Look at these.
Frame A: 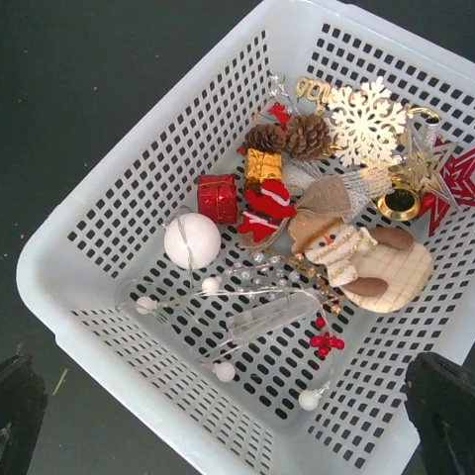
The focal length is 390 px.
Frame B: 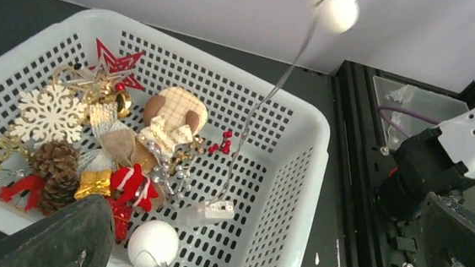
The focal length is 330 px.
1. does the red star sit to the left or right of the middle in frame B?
left
